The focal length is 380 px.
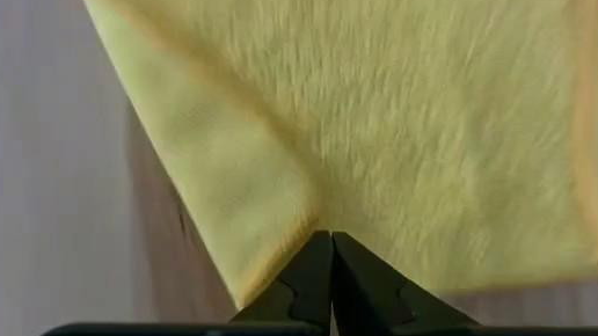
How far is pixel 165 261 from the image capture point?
0.14m

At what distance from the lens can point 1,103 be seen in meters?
0.16

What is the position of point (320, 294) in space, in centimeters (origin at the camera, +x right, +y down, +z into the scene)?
(0.4, 2.3, 6.6)

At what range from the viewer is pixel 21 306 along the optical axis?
14.6 cm

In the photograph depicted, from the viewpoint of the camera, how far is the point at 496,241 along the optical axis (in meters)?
0.14

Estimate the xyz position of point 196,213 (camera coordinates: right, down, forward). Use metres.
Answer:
(-0.038, 0.017, 0.137)

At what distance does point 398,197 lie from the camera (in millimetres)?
141

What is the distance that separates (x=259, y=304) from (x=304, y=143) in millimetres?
88

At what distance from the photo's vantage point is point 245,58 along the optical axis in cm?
14.8

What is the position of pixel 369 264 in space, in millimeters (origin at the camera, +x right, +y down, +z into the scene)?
(15, 21, 80)

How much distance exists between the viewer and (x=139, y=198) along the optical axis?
0.488 ft

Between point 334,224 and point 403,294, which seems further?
point 334,224

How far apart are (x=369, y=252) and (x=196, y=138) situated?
83 mm

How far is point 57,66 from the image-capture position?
0.519ft

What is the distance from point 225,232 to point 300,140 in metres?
0.04

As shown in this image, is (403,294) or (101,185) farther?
(101,185)

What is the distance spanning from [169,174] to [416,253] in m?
0.10

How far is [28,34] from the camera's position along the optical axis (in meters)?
0.16

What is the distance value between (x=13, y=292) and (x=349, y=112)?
0.494ft

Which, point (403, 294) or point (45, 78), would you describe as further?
point (45, 78)
